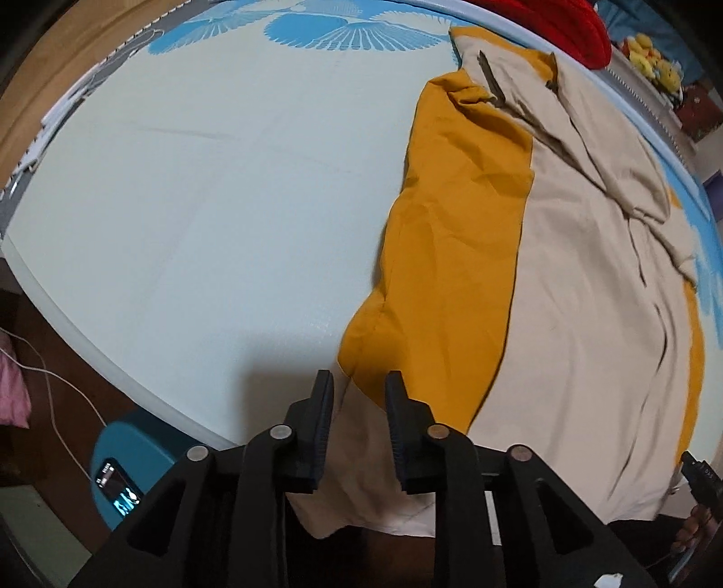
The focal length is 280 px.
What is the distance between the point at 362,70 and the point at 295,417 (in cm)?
32.6

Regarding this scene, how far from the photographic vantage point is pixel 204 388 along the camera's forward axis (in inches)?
5.93

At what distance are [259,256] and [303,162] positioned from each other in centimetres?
8.3

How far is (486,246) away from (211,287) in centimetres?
18.8

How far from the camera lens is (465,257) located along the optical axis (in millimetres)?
170

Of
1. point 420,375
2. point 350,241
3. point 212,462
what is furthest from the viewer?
point 350,241

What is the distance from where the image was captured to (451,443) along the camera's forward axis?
2.74 inches

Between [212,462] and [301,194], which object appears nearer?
[212,462]

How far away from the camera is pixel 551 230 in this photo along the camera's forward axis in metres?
0.201

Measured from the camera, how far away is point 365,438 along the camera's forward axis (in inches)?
5.55

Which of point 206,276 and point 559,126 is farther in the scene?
point 559,126

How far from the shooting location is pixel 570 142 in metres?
0.213

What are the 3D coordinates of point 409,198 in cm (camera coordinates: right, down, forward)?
(3.2, -6.9, 16.8)

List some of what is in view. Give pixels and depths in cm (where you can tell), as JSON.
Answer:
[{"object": "white cable", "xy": [47, 372]}, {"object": "lit screen", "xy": [119, 486]}, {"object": "large beige garment", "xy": [583, 289], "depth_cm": 19.6}, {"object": "pale mint bed sheet", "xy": [204, 217], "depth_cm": 17.4}, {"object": "mustard-yellow side panel", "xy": [447, 271], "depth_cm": 16.4}]

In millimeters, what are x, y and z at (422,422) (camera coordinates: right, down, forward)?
(21, 38, 84)

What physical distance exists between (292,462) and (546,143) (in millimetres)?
338

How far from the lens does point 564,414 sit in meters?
0.170

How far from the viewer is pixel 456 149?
7.44 inches
